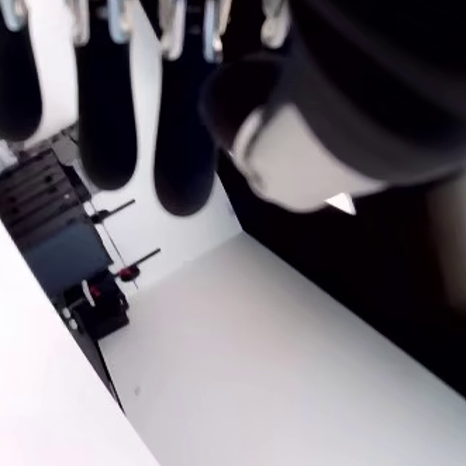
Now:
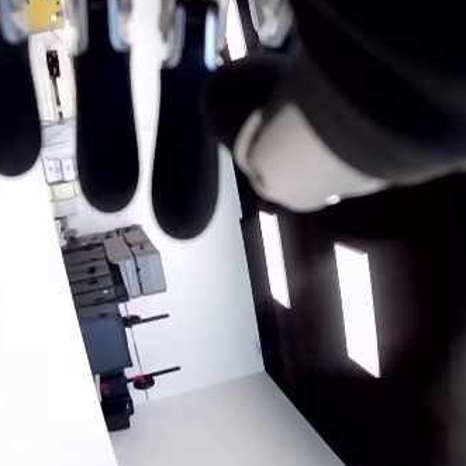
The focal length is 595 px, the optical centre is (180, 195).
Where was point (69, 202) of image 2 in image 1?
hidden
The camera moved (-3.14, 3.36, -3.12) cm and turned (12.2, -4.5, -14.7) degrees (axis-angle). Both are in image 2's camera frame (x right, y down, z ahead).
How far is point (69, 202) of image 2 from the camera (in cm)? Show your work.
In image 1: hidden, so can't triangulate
Estimated depth ≈ 542.9 cm
